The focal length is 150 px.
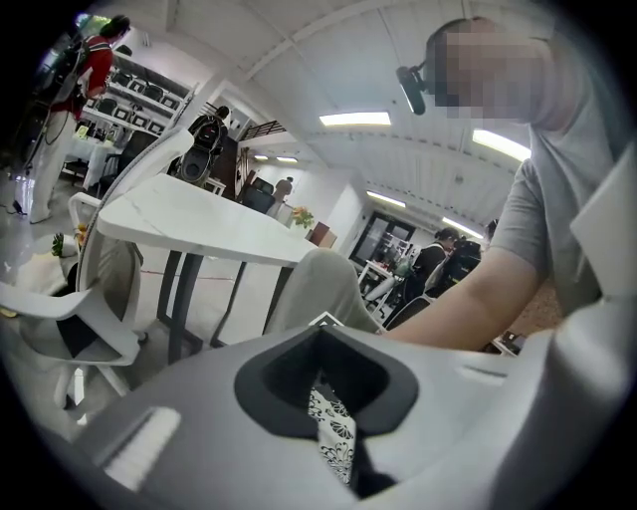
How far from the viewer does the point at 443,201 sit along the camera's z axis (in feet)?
9.719

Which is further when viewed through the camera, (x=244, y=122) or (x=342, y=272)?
(x=244, y=122)

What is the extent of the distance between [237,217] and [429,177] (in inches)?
141.83

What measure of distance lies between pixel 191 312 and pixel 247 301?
49.7 centimetres

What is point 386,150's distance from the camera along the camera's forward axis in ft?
8.400

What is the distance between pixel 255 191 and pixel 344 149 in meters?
2.576

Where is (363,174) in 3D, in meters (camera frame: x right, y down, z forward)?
(1.268, -2.330, 4.089)

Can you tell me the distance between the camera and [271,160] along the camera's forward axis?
5.612 metres

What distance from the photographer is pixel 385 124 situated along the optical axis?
1501mm

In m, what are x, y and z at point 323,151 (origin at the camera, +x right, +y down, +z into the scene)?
(0.081, -2.883, 3.808)

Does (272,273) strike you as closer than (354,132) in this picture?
Yes

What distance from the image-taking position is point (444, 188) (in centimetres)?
253.4

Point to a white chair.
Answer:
(71, 319)

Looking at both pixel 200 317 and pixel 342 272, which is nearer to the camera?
pixel 342 272

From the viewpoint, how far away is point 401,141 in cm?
201.1

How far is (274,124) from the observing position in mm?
4586

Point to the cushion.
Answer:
[333,428]

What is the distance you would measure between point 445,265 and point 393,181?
3.556 meters

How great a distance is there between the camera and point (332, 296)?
0.420 meters
